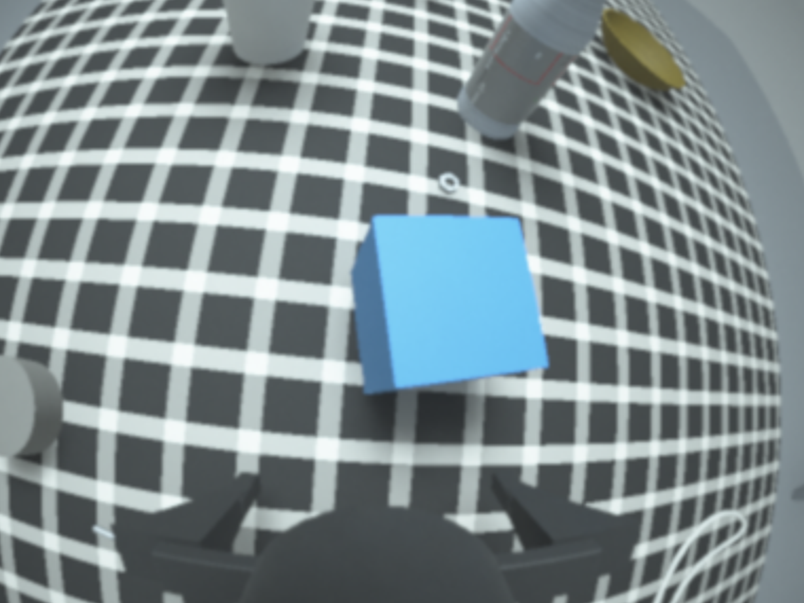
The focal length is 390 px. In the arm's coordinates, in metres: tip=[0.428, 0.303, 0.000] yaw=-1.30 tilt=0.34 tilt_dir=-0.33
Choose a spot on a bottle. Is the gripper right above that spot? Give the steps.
Bottle: pixel (538, 39)
Where the gripper would land: (361, 470)
Error right in the image ≈ 0.071 m
Error up in the image ≈ 0.189 m
Image right, in the arm's axes = (cos(yaw), sin(yaw)) = (cos(-1.30), sin(-1.30)) = (0.267, -0.964)
Image up, in the arm's axes = (-sin(yaw), cos(yaw)) = (0.964, 0.267)
Move = error right × image right + error up × image up = 0.071 × (0.267, -0.964) + 0.189 × (0.964, 0.267) = (0.201, -0.018) m
New position = tip + move = (0.428, 0.303) + (0.201, -0.018) = (0.629, 0.285) m
Distance to move = √(0.201² + (-0.018)²) = 0.202 m
Lined up (within 0.02 m)? 0.202 ≥ 0.02, so no
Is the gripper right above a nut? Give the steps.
Nut: pixel (451, 180)
Where the gripper would land: (361, 470)
Error right in the image ≈ 0.050 m
Error up in the image ≈ 0.145 m
Image right, in the arm's axes = (cos(yaw), sin(yaw)) = (cos(-1.30), sin(-1.30)) = (0.267, -0.964)
Image up, in the arm's axes = (-sin(yaw), cos(yaw)) = (0.964, 0.267)
Move = error right × image right + error up × image up = 0.050 × (0.267, -0.964) + 0.145 × (0.964, 0.267) = (0.153, -0.009) m
New position = tip + move = (0.428, 0.303) + (0.153, -0.009) = (0.581, 0.294) m
Distance to move = √(0.153² + (-0.009)²) = 0.153 m
Lined up (within 0.02 m)? 0.153 ≥ 0.02, so no
